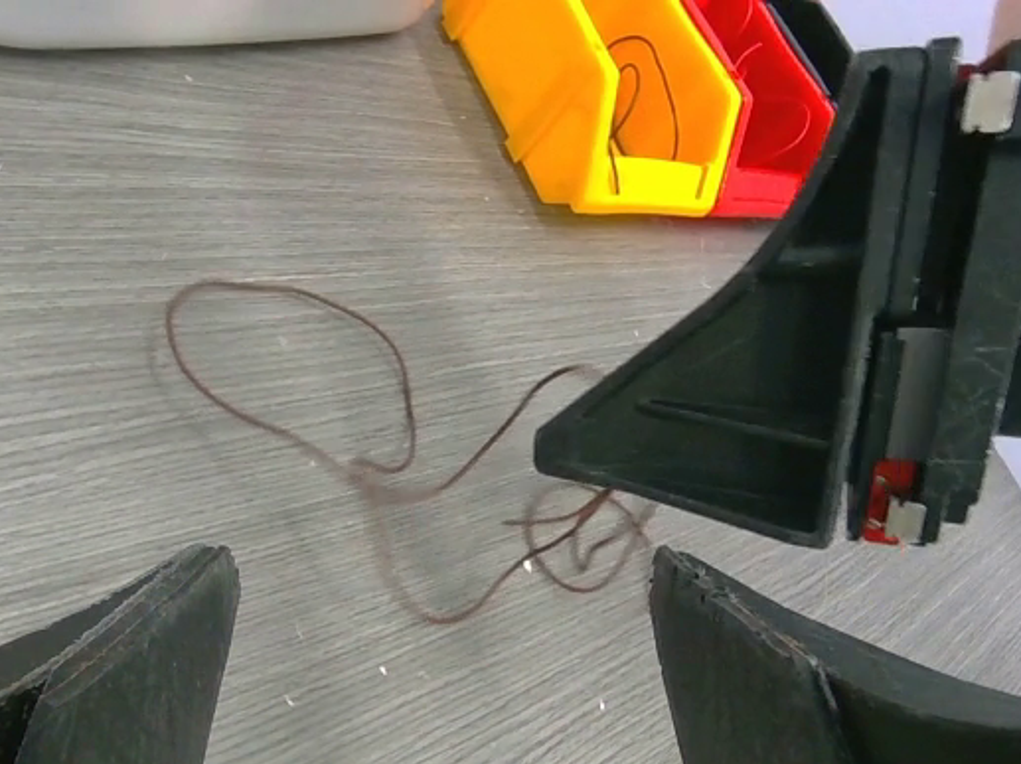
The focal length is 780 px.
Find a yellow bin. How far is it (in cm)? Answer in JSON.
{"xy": [662, 97], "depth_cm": 46.2}
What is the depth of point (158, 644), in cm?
11.0
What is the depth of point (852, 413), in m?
0.163
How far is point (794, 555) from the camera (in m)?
0.411
